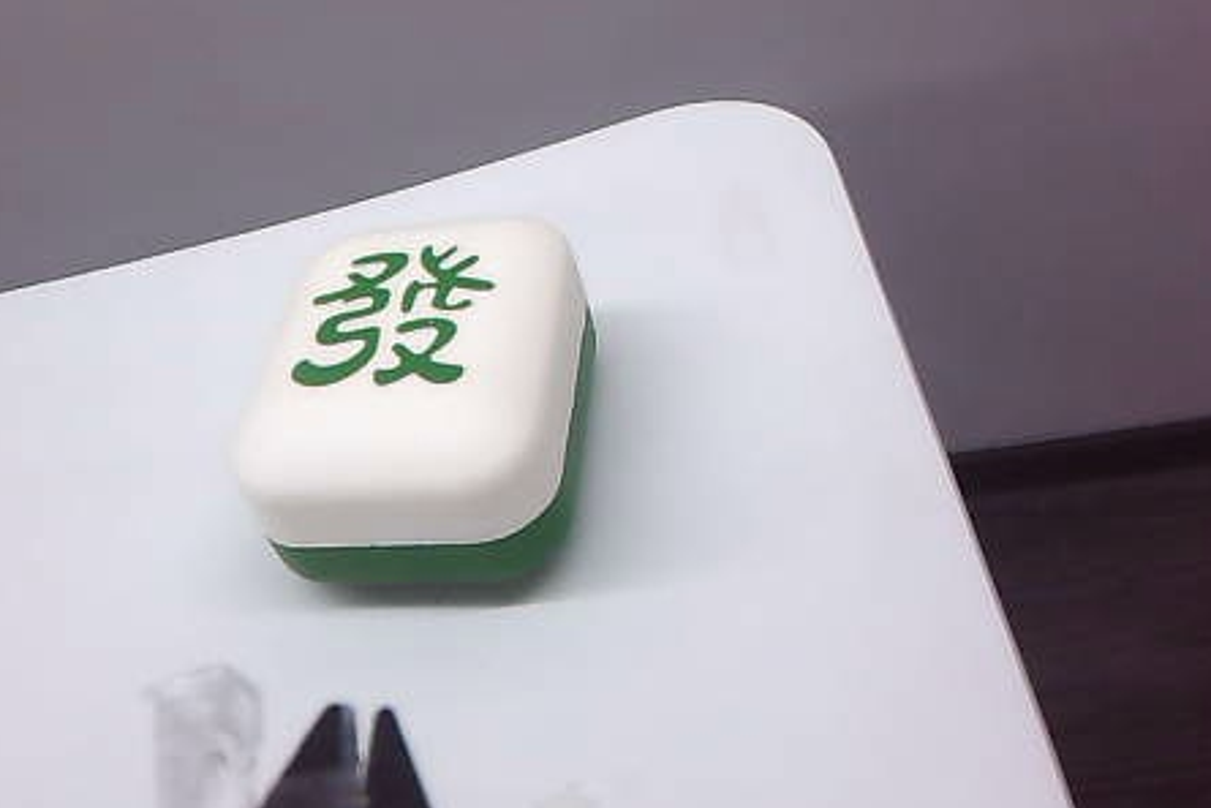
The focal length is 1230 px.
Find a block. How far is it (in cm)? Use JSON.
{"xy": [412, 431], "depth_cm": 30.6}
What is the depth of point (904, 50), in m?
0.83
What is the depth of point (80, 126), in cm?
88.5
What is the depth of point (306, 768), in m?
0.09
